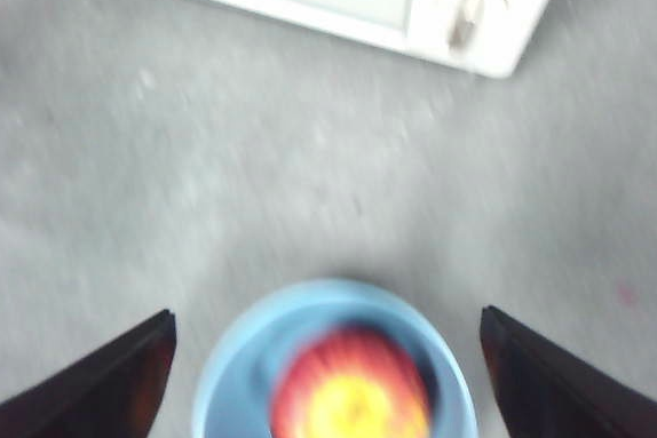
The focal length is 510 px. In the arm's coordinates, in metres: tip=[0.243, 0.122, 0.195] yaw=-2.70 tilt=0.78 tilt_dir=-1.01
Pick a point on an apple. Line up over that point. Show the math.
Apple: pixel (350, 416)
Going straight down, the gripper lands at: (356, 365)
Error right in the image: about -0.003 m
Error up in the image: about -0.020 m
Image right, in the arm's axes = (cos(yaw), sin(yaw)) = (cos(-2.70), sin(-2.70)) = (-0.904, -0.427)
Image up, in the arm's axes = (-sin(yaw), cos(yaw)) = (0.427, -0.904)
Move = error right * image right + error up * image up = -0.003 * (-0.904, -0.427) + (-0.020) * (0.427, -0.904) = (-0.006, 0.019) m
Goal = tip + move = (0.243, 0.122) + (-0.006, 0.019) = (0.237, 0.141) m
Distance to move = sqrt((-0.006)^2 + 0.019^2) = 0.01992 m
Lined up before moving (within 0.02 m)? 0.01992 < 0.02, so yes
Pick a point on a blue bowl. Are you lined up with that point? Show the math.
Blue bowl: pixel (231, 433)
Going straight down, the gripper lands at: (356, 365)
Error right in the image: about -0.059 m
Error up in the image: about -0.027 m
Image right, in the arm's axes = (cos(yaw), sin(yaw)) = (cos(-2.70), sin(-2.70)) = (-0.904, -0.427)
Image up, in the arm's axes = (-sin(yaw), cos(yaw)) = (0.427, -0.904)
Move = error right * image right + error up * image up = -0.059 * (-0.904, -0.427) + (-0.027) * (0.427, -0.904) = (0.042, 0.050) m
Goal = tip + move = (0.243, 0.122) + (0.042, 0.050) = (0.285, 0.172) m
Distance to move = sqrt(0.042^2 + 0.050^2) = 0.065 m
Lined up (within 0.02 m)? 0.065 >= 0.02, so no
